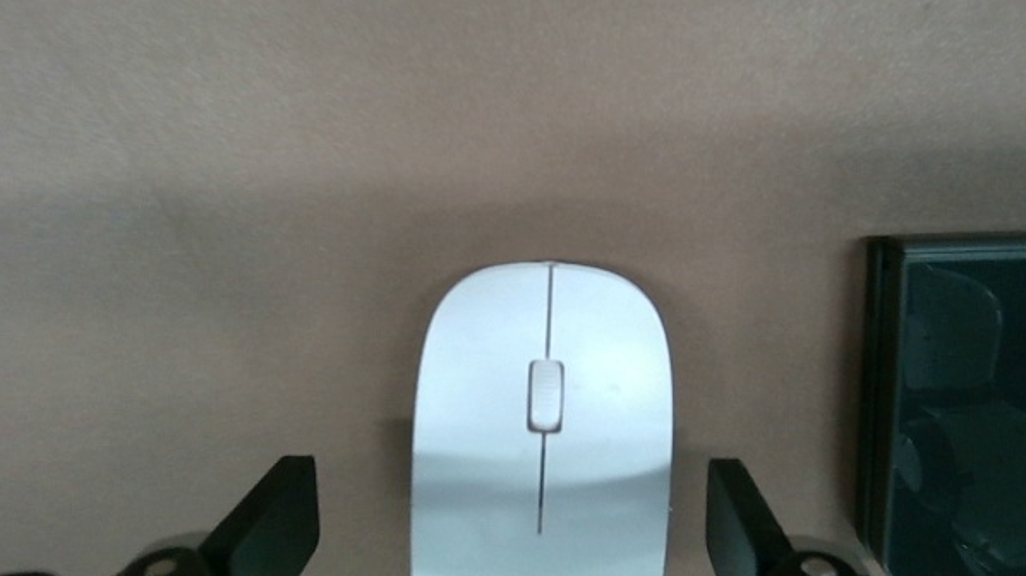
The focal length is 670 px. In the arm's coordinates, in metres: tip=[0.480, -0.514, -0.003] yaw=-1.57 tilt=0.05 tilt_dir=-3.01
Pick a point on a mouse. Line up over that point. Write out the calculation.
Mouse: pixel (543, 427)
Spot straight below the gripper: (512, 502)
Gap right in the image: about 0.008 m
Gap up in the image: about 0.027 m
Image right, in the arm's axes = (cos(yaw), sin(yaw)) = (cos(-1.57), sin(-1.57)) = (0.001, -1.000)
Image up, in the arm's axes = (-sin(yaw), cos(yaw)) = (1.000, 0.001)
Move = gap right * image right + gap up * image up = 0.008 * (0.001, -1.000) + 0.027 * (1.000, 0.001) = (0.027, -0.008) m
Goal = tip + move = (0.480, -0.514) + (0.027, -0.008) = (0.507, -0.522) m
Length of the move = sqrt(0.027^2 + (-0.008)^2) = 0.028 m
Already lined up (within 0.02 m)? 0.028 >= 0.02, so no
